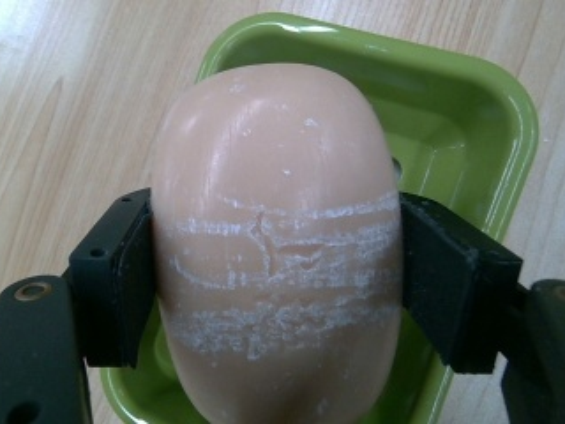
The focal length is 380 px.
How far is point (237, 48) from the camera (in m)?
0.109
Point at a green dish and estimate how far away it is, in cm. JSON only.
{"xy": [509, 113], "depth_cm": 9.5}
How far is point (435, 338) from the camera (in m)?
0.071
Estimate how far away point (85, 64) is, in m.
0.159
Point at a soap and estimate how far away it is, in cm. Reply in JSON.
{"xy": [276, 239], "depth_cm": 6.7}
